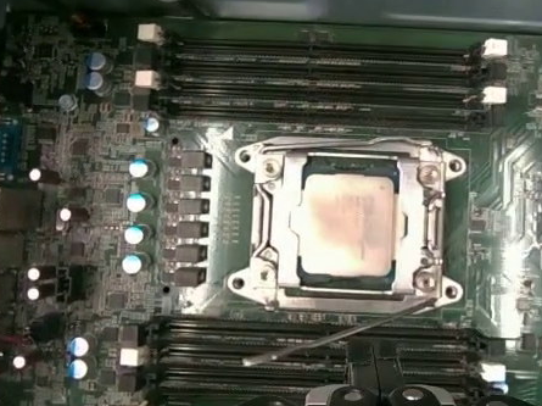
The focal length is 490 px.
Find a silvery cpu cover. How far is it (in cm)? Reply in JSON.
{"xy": [274, 227], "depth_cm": 20.9}
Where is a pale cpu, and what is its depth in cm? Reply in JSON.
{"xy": [342, 227], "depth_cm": 20.7}
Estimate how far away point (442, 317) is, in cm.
21.3
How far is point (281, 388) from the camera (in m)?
0.207
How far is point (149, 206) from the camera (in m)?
0.212
